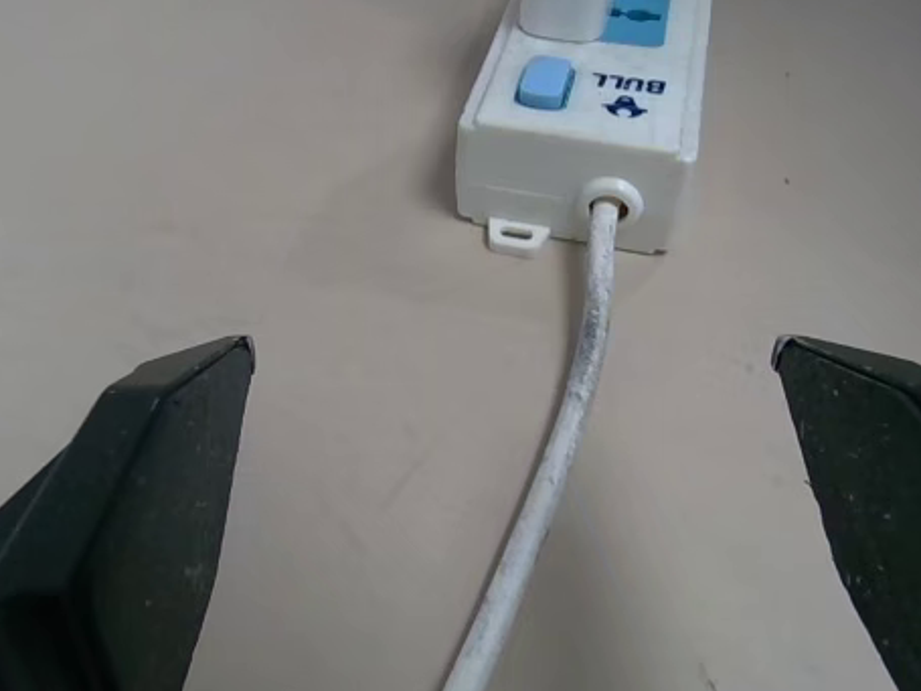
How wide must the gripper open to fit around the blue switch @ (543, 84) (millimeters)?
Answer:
Best guess: 12 mm.
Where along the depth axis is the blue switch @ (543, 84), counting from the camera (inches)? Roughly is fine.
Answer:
7 in from the camera.
